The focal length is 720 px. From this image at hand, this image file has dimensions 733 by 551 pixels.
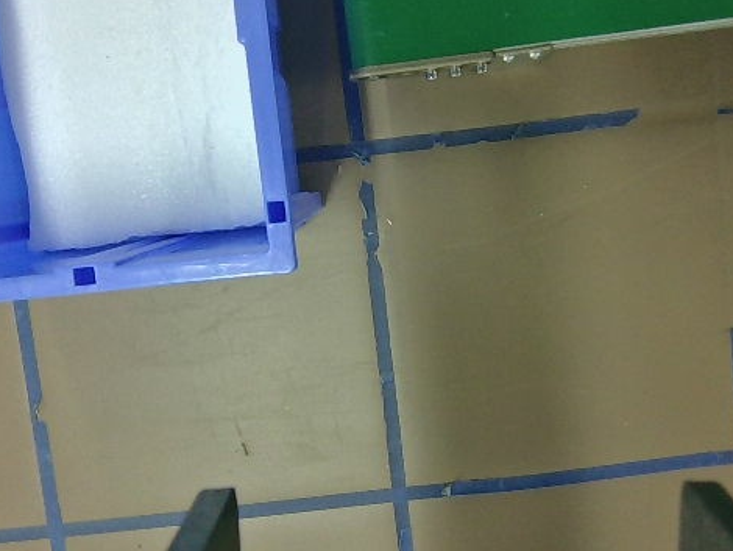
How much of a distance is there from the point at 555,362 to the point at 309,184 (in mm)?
205

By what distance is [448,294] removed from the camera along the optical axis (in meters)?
0.485

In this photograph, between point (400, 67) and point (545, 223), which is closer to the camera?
point (400, 67)

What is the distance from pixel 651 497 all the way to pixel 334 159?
0.317m

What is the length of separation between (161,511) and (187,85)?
0.290 metres

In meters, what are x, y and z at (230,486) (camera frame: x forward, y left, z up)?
(0.510, 0.094, -0.145)

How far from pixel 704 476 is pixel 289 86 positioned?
0.387 metres

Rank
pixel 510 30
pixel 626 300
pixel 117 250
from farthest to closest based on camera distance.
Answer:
pixel 626 300
pixel 117 250
pixel 510 30

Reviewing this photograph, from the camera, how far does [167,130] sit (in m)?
0.445

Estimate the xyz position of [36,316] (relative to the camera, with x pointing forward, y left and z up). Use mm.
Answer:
(499, 222, -27)

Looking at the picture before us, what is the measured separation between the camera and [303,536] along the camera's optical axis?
51.3 centimetres

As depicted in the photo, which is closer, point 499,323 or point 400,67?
point 400,67

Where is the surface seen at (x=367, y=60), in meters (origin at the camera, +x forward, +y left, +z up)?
(0.396, 0.000, 0.119)

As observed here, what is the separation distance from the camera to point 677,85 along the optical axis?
0.461 metres

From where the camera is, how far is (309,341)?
1.620 feet

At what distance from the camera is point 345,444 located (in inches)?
19.79

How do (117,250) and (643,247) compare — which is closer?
(117,250)

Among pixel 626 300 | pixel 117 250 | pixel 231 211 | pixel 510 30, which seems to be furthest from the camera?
pixel 626 300

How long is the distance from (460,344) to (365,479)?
0.115m

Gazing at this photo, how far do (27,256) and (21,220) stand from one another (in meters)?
0.026

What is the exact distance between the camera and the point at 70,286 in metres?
0.350

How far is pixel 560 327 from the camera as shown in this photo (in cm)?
48.5

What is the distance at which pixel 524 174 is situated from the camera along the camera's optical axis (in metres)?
0.472
